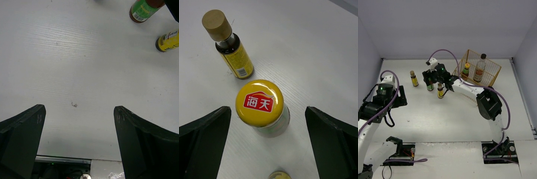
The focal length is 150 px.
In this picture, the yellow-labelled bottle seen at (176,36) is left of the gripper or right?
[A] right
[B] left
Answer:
[A]
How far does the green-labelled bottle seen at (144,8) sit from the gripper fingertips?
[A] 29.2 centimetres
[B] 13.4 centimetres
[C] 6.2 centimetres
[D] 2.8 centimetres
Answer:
[A]
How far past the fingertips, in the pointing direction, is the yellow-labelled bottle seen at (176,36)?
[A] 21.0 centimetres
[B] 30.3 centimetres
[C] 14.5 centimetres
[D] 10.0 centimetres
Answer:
[A]
